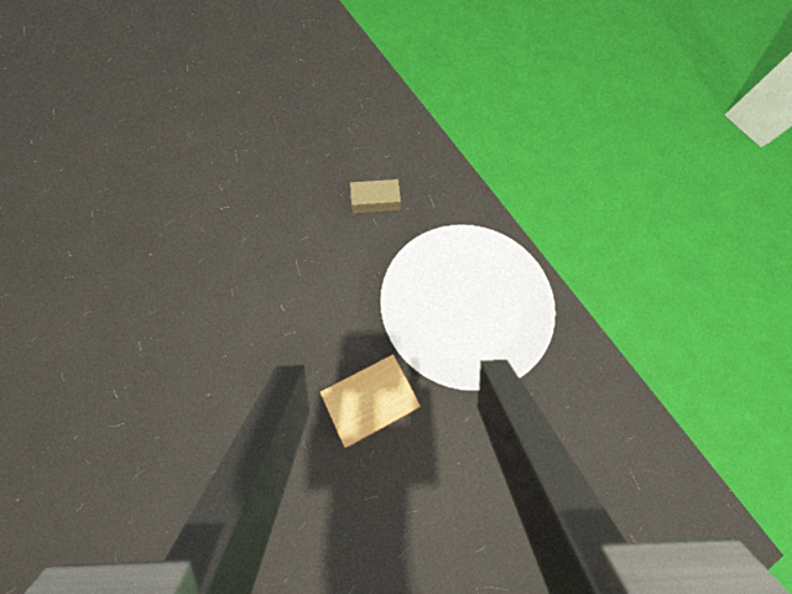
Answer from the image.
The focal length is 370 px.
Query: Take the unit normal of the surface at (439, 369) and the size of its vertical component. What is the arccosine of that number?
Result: 25 deg
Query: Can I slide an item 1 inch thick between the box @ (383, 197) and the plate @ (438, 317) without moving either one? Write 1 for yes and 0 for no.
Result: 1
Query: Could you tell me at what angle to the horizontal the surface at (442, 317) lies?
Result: 0 deg
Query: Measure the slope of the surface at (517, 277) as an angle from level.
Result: 22 deg
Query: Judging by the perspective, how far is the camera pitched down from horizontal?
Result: 70 deg
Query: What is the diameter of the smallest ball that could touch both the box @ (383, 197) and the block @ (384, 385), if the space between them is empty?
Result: 7 inches
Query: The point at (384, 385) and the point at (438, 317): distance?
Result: 4 inches
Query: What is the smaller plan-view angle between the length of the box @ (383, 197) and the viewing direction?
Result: 81 deg
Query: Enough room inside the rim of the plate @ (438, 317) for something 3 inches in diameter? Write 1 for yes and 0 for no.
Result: 1
